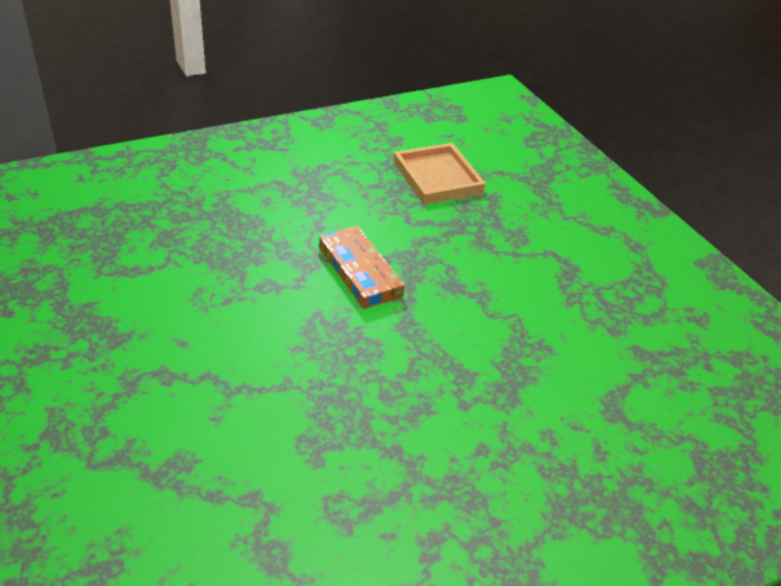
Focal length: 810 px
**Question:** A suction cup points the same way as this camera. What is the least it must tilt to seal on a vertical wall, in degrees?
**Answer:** 42

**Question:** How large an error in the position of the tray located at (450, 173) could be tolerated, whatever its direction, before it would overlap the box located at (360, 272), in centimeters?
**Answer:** 11

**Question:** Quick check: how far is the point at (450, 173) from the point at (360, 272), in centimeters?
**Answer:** 26

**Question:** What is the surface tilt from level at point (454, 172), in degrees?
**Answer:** 1

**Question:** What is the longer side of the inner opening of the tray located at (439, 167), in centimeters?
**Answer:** 9

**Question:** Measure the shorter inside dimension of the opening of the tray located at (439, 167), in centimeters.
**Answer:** 8

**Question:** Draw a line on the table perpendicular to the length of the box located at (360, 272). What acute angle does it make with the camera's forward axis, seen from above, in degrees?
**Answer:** 61

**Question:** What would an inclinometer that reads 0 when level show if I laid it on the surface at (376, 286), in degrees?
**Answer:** 2

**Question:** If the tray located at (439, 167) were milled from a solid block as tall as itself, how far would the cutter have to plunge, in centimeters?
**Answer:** 1

